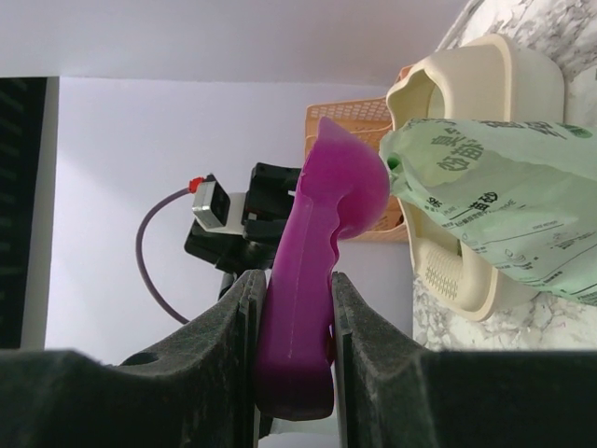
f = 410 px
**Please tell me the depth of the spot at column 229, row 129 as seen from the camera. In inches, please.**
42.7 in or so.

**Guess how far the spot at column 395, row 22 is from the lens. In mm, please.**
It's 814 mm away.

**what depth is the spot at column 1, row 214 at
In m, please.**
About 2.554 m from the camera.

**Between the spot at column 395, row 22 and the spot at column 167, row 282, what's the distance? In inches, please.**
~31.7 in

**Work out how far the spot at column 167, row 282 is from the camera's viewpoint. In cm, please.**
Looks like 104.6 cm.

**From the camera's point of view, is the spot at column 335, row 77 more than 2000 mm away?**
No.

